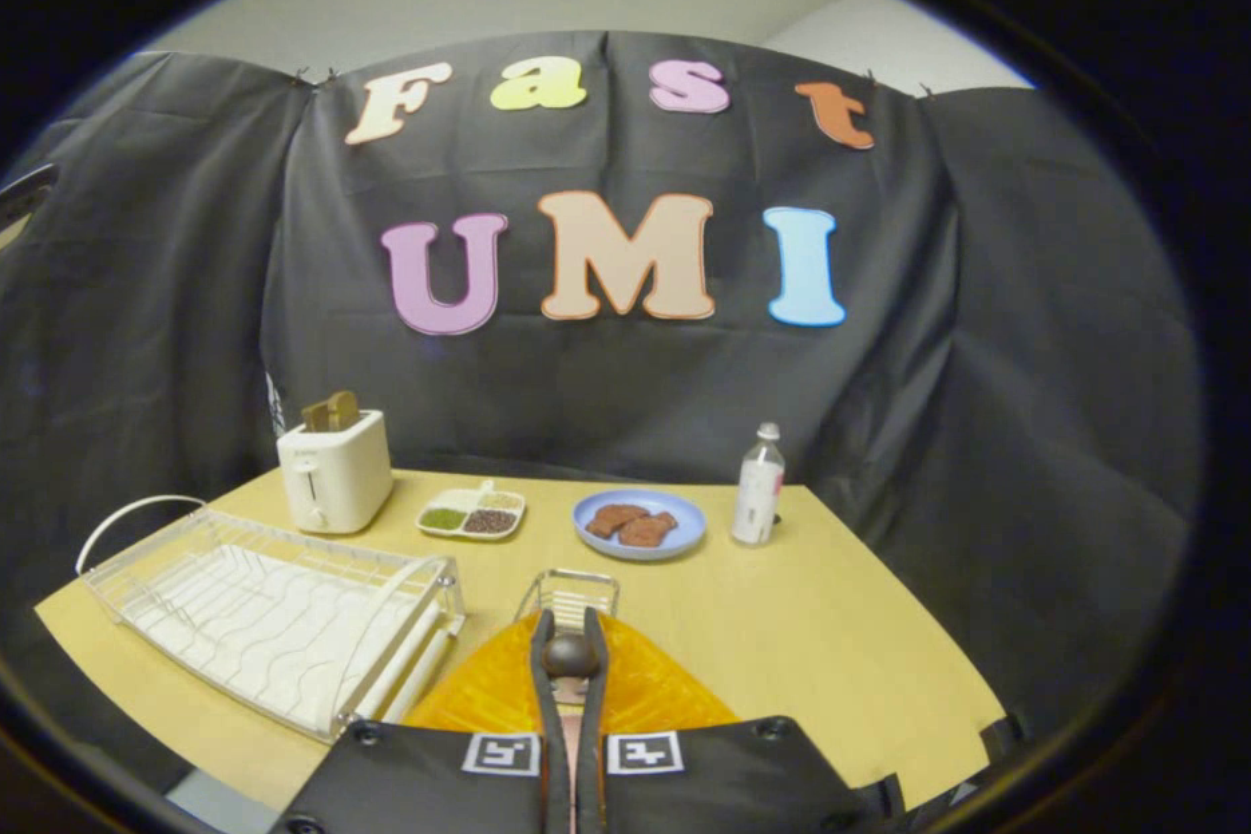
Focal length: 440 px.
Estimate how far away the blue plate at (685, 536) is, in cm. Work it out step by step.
True size ≈ 20.0 cm
Edges: (574, 524), (705, 524)
Size in the image = 705 - 574 = 131 px
Distance = focal length * true size / size in the image = 440 * 20.0 / 131 = 67.2 cm
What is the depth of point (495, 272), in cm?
86.9
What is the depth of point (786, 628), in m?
0.411
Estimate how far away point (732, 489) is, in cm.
78.8
